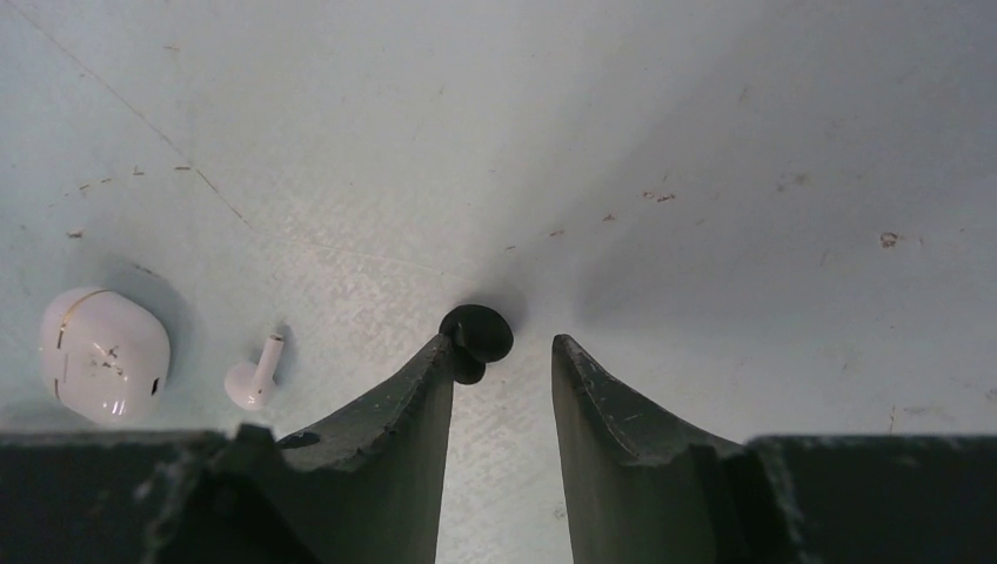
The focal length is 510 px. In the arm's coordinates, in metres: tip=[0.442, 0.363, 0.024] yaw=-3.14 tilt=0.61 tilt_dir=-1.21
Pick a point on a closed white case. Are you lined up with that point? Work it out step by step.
Closed white case: at (104, 354)
Where the gripper would land, going straight down: (507, 330)
Offset right in the image: about -0.143 m
Offset up in the image: about -0.014 m
Image right, in the arm's axes = (cos(yaw), sin(yaw)) = (cos(-3.14), sin(-3.14)) = (-1.000, -0.002)
Image up, in the arm's axes = (-sin(yaw), cos(yaw)) = (0.002, -1.000)
Move = offset right * image right + offset up * image up = -0.143 * (-1.000, -0.002) + (-0.014) * (0.002, -1.000) = (0.143, 0.014) m
New position = tip + move = (0.442, 0.363) + (0.143, 0.014) = (0.585, 0.377) m
Distance to move = sqrt(0.143^2 + 0.014^2) = 0.144 m
Lined up (within 0.02 m)? 0.144 >= 0.02, so no
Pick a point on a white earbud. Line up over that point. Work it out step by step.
White earbud: at (252, 378)
Where the gripper would land, going straight down: (507, 330)
Offset right in the image: about -0.095 m
Offset up in the image: about -0.026 m
Image right, in the arm's axes = (cos(yaw), sin(yaw)) = (cos(-3.14), sin(-3.14)) = (-1.000, -0.002)
Image up, in the arm's axes = (-sin(yaw), cos(yaw)) = (0.002, -1.000)
Move = offset right * image right + offset up * image up = -0.095 * (-1.000, -0.002) + (-0.026) * (0.002, -1.000) = (0.095, 0.026) m
New position = tip + move = (0.442, 0.363) + (0.095, 0.026) = (0.537, 0.389) m
Distance to move = sqrt(0.095^2 + 0.026^2) = 0.098 m
Lined up before the move (within 0.02 m)? 0.098 >= 0.02, so no
